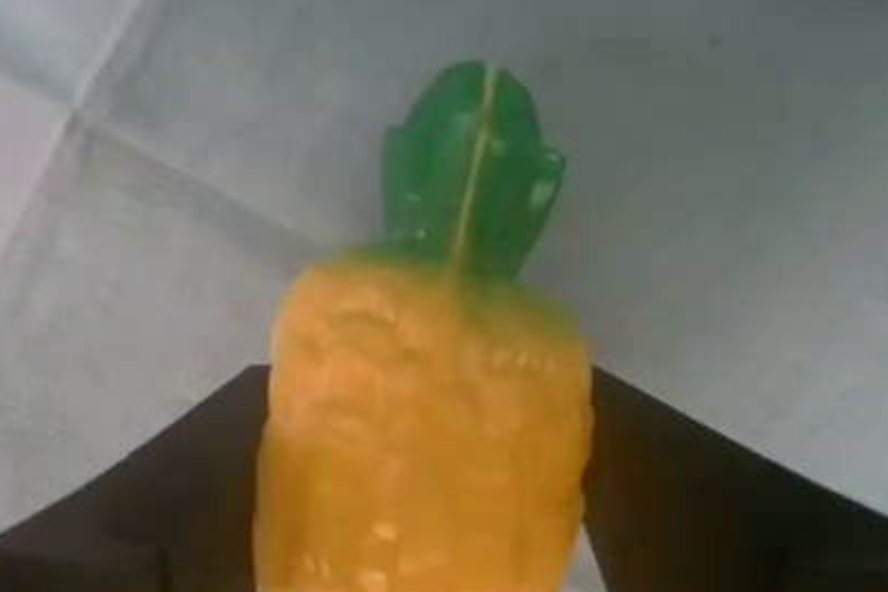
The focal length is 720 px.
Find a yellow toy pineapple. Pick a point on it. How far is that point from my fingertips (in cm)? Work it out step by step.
Where the fingertips would meet: at (437, 391), depth: about 10.9 cm
Yellow toy pineapple: at (424, 451), depth: about 8.1 cm
Ahead = object depth - fingertip depth = 8.1 - 10.9 = -2.8 cm
Right of the fingertips: about -0.4 cm
Down from the fingertips: about 0.2 cm
Straight-line distance = sqrt(ahead^2 + right^2 + down^2) = sqrt((-2.8)^2 + (-0.4)^2 + 0.2^2) = 2.8 cm
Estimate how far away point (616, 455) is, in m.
0.09
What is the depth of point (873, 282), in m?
0.11
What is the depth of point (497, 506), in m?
0.08
